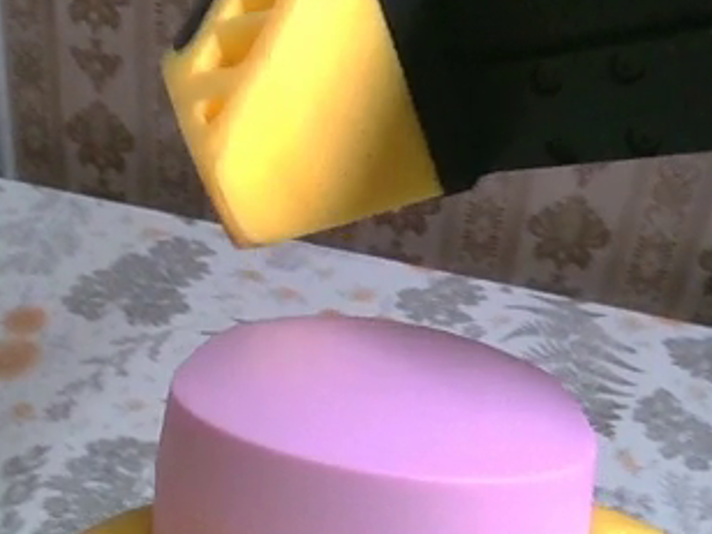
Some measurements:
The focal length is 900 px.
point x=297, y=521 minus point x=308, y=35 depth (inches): -2.9
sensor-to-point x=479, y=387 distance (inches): 3.3
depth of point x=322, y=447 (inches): 2.6
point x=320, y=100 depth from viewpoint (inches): 5.6
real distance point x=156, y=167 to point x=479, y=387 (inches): 30.1
